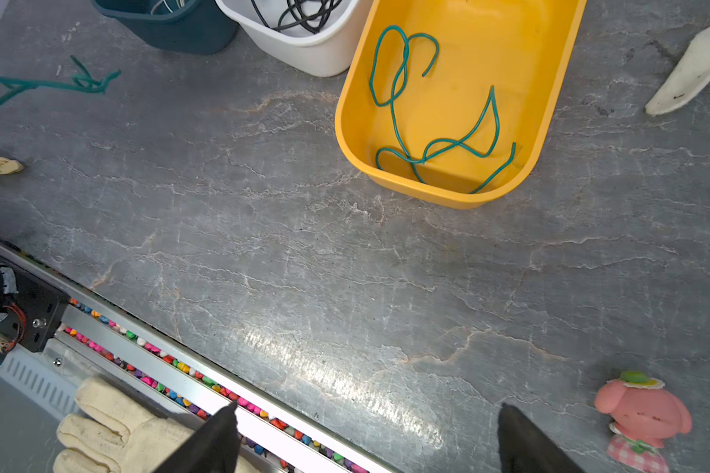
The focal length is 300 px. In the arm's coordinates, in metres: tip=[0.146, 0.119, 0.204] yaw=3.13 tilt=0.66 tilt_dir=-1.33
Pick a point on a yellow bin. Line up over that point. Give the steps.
Yellow bin: at (506, 36)
Going straight down, the gripper lands at: (404, 344)
Gap right in the image ~ 0.110 m
Gap up in the image ~ 0.280 m
Image right, in the arm's axes = (cos(yaw), sin(yaw)) = (cos(3.13), sin(3.13)) = (-1.000, 0.012)
Image up, in the arm's axes = (-sin(yaw), cos(yaw)) = (-0.012, -1.000)
Move = gap right * image right + gap up * image up = 0.110 * (-1.000, 0.012) + 0.280 * (-0.012, -1.000) = (-0.113, -0.279) m
Target = tip + move = (0.146, 0.119) + (-0.113, -0.279) = (0.033, -0.160) m
Length of the move = sqrt((-0.113)**2 + (-0.279)**2) = 0.301 m
Lined up already (within 0.02 m)? 0.301 >= 0.02, so no
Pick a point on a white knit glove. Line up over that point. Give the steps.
White knit glove: at (116, 450)
Going straight down, the gripper lands at: (404, 344)
Gap right in the image ~ -0.301 m
Gap up in the image ~ -0.103 m
Image right, in the arm's axes = (cos(yaw), sin(yaw)) = (cos(3.13), sin(3.13)) = (-1.000, 0.012)
Image up, in the arm's axes = (-sin(yaw), cos(yaw)) = (-0.012, -1.000)
Move = gap right * image right + gap up * image up = -0.301 * (-1.000, 0.012) + (-0.103) * (-0.012, -1.000) = (0.302, 0.099) m
Target = tip + move = (0.146, 0.119) + (0.302, 0.099) = (0.448, 0.218) m
Length of the move = sqrt(0.302**2 + 0.099**2) = 0.318 m
Lined up already (within 0.02 m)? 0.318 >= 0.02, so no
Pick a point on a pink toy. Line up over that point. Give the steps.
Pink toy: at (650, 415)
Going straight down, the gripper lands at: (404, 344)
Gap right in the image ~ 0.170 m
Gap up in the image ~ -0.038 m
Image right, in the arm's axes = (cos(yaw), sin(yaw)) = (cos(3.13), sin(3.13)) = (-1.000, 0.012)
Image up, in the arm's axes = (-sin(yaw), cos(yaw)) = (-0.012, -1.000)
Move = gap right * image right + gap up * image up = 0.170 * (-1.000, 0.012) + (-0.038) * (-0.012, -1.000) = (-0.170, 0.040) m
Target = tip + move = (0.146, 0.119) + (-0.170, 0.040) = (-0.024, 0.159) m
Length of the move = sqrt((-0.170)**2 + 0.040**2) = 0.175 m
Lined up already (within 0.02 m)? 0.175 >= 0.02, so no
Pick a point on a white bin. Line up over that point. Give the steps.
White bin: at (318, 53)
Going straight down, the gripper lands at: (404, 344)
Gap right in the image ~ -0.071 m
Gap up in the image ~ 0.257 m
Image right, in the arm's axes = (cos(yaw), sin(yaw)) = (cos(3.13), sin(3.13)) = (-1.000, 0.012)
Image up, in the arm's axes = (-sin(yaw), cos(yaw)) = (-0.012, -1.000)
Move = gap right * image right + gap up * image up = -0.071 * (-1.000, 0.012) + 0.257 * (-0.012, -1.000) = (0.068, -0.258) m
Target = tip + move = (0.146, 0.119) + (0.068, -0.258) = (0.214, -0.139) m
Length of the move = sqrt(0.068**2 + (-0.258)**2) = 0.267 m
Lined up already (within 0.02 m)? 0.267 >= 0.02, so no
